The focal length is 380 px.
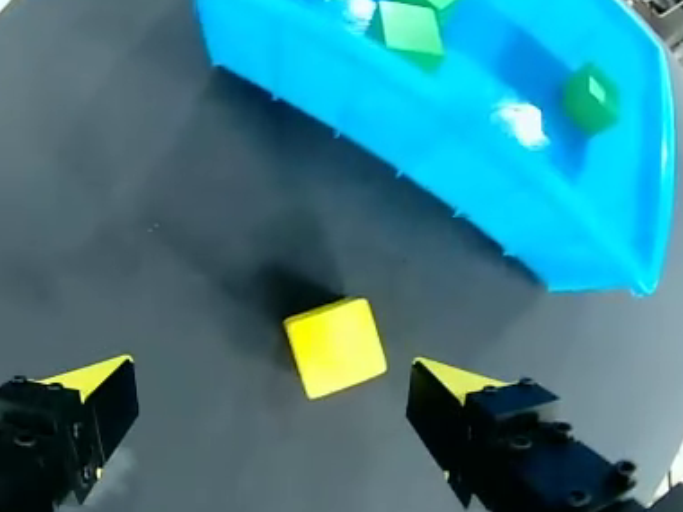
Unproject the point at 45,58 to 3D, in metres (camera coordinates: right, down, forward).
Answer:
(-0.172, -0.118, 0.151)

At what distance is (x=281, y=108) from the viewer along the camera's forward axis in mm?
174

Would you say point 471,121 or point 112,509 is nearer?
point 471,121

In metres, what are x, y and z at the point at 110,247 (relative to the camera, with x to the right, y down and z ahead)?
(-0.106, -0.003, 0.152)

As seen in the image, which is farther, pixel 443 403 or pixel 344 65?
pixel 344 65

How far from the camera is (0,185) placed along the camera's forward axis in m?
0.140

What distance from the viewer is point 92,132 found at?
0.154 meters

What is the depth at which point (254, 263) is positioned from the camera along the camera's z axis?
16.4 cm

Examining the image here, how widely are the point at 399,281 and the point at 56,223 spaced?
0.557 ft

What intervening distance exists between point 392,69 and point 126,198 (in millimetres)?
131

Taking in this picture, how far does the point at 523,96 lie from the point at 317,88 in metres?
0.141

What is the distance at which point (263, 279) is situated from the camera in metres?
0.164

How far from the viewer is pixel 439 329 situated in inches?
6.97

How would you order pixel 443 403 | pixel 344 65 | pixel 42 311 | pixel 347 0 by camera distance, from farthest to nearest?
pixel 347 0 > pixel 42 311 > pixel 344 65 > pixel 443 403

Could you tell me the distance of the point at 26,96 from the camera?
0.147 metres

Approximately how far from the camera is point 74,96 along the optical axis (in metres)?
0.154

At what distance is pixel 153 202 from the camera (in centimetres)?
15.8

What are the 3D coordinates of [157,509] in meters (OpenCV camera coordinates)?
(-0.083, 0.130, 0.142)

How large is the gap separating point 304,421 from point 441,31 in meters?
0.222

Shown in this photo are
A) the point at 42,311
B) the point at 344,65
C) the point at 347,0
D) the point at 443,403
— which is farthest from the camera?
the point at 347,0

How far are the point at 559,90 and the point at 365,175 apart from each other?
15.9 centimetres

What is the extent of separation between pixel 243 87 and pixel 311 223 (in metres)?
0.078

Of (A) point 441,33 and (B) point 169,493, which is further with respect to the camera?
(A) point 441,33
